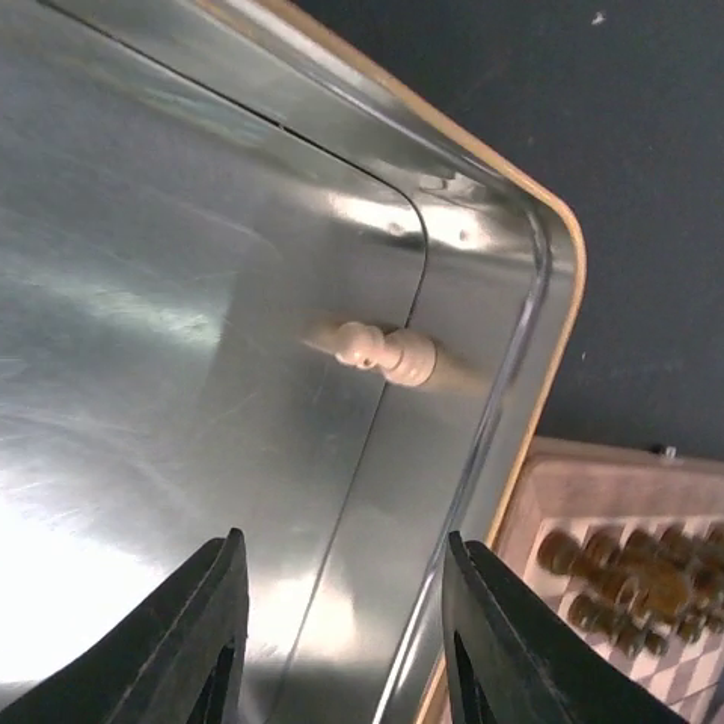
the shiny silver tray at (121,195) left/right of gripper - left
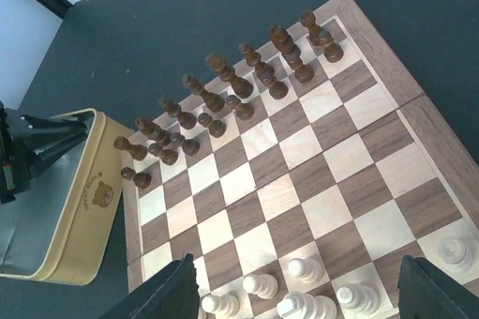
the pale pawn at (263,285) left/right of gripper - left
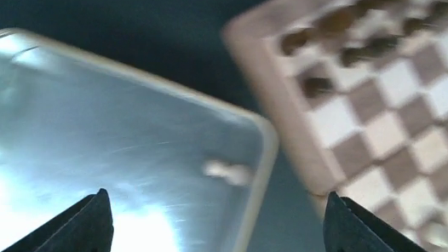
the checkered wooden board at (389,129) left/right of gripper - right
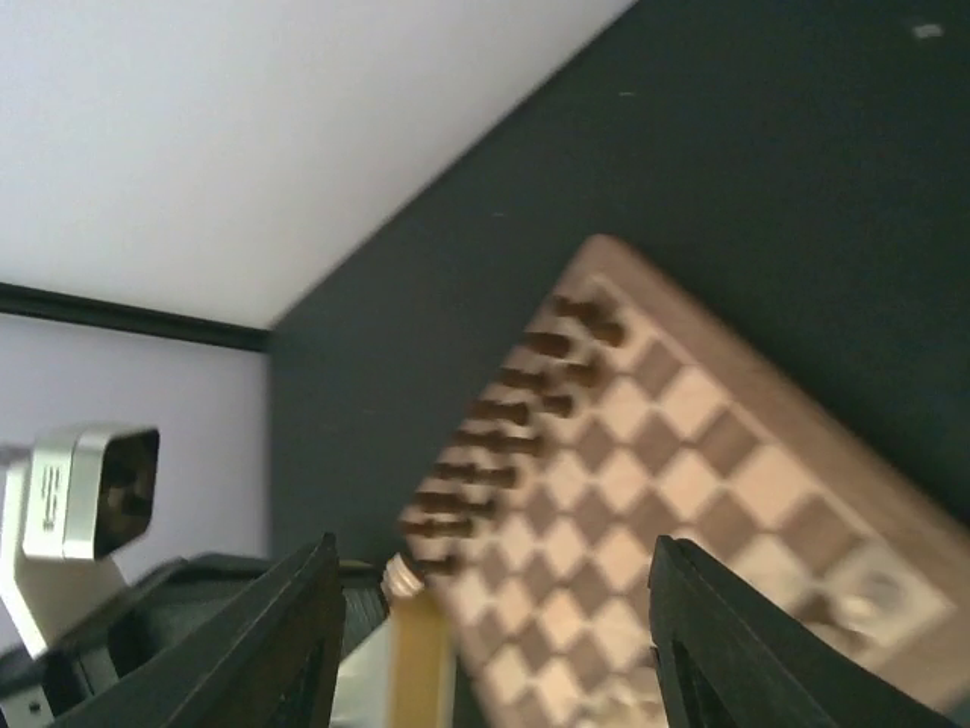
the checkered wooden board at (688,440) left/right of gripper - right
